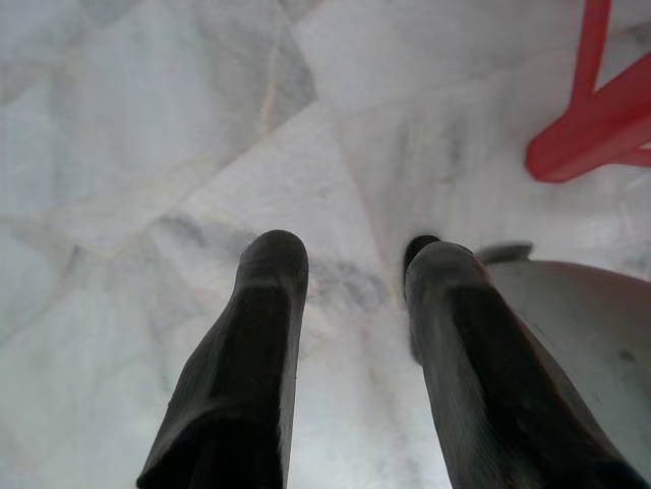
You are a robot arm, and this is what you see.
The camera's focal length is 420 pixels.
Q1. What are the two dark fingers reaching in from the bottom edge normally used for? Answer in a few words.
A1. Grasping and holding objects

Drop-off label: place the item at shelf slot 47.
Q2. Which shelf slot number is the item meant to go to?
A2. The item should go to shelf slot 47.

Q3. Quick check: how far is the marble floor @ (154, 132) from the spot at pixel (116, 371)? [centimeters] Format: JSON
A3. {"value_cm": 39.6}

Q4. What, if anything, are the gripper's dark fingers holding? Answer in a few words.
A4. Nothing, they look empty

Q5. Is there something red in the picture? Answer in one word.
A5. Yes

